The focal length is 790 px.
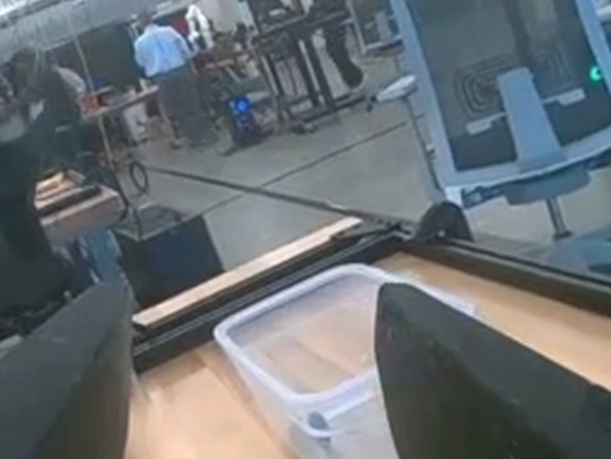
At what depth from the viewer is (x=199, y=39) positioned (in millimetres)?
5092

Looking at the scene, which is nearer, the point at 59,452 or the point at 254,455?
the point at 59,452

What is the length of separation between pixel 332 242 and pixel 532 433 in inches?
32.15

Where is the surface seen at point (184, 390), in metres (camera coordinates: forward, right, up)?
(0.715, -0.113, -0.147)

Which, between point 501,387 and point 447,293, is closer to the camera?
point 501,387

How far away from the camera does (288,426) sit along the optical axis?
474 mm

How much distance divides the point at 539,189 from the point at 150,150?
3162 millimetres

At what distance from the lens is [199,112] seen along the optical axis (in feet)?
16.830

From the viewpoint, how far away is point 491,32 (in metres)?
2.328

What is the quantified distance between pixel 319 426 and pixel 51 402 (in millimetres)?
375

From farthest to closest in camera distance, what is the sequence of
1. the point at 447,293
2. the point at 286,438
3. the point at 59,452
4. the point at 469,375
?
the point at 447,293 > the point at 286,438 > the point at 469,375 > the point at 59,452

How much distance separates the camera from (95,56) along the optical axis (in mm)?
4928

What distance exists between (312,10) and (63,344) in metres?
5.282

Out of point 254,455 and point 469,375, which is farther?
point 254,455

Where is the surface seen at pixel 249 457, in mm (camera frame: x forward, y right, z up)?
(564, -42, -162)

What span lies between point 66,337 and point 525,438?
46 mm

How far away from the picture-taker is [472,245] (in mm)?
768

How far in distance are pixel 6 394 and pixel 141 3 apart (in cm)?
525.9

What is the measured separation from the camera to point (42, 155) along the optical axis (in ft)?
1.637

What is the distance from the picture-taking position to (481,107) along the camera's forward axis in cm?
234.0

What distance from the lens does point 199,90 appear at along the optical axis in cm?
511.7

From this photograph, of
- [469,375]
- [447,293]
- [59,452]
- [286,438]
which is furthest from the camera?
[447,293]

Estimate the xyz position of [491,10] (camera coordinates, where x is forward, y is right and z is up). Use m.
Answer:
(2.329, 0.527, 0.636)
